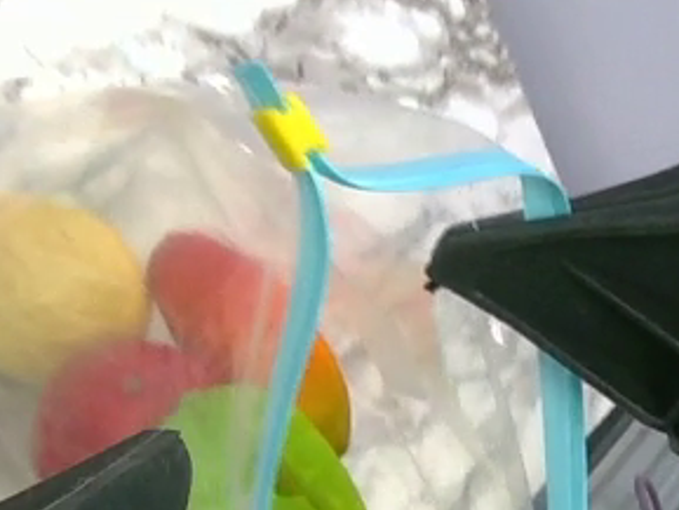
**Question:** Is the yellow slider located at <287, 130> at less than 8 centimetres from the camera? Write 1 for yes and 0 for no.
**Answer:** 0

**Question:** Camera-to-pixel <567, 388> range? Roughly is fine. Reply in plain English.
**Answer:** Approximately 26 centimetres.

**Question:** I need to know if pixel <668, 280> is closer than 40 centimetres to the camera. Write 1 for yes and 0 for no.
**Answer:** 1

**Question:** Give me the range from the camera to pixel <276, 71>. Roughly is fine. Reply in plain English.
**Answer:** It's 57 centimetres away.

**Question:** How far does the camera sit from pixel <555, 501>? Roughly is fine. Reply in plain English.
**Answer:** Depth: 28 centimetres.

